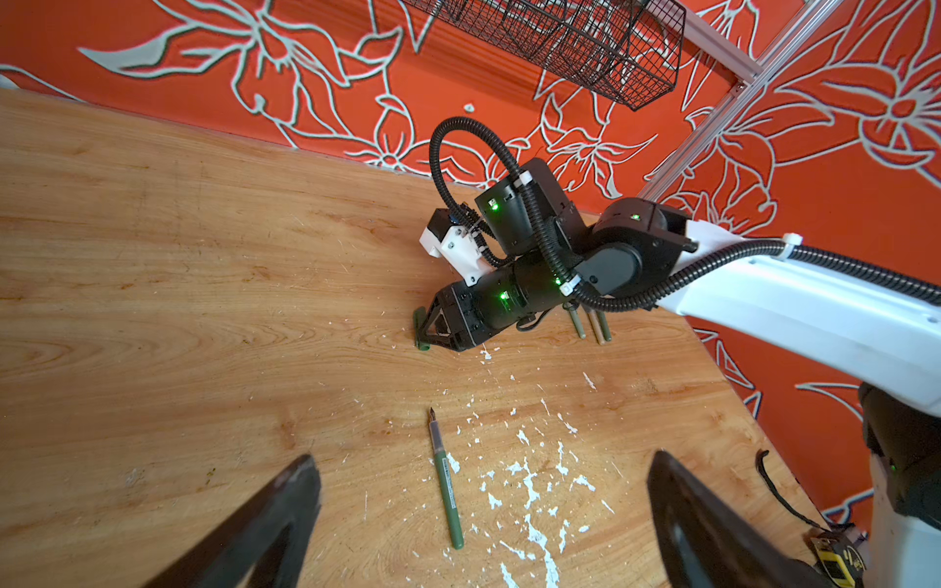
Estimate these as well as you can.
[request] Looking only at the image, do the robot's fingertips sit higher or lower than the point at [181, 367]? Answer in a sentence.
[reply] The robot's fingertips are lower in the image.
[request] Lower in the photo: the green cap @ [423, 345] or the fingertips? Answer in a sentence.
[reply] The fingertips are lower in the photo.
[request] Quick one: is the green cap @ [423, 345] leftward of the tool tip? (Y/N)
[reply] Y
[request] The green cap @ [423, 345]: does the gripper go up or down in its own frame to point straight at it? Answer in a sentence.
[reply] Go down.
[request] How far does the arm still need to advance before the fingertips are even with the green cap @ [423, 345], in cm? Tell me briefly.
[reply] Something like 27.5 cm.
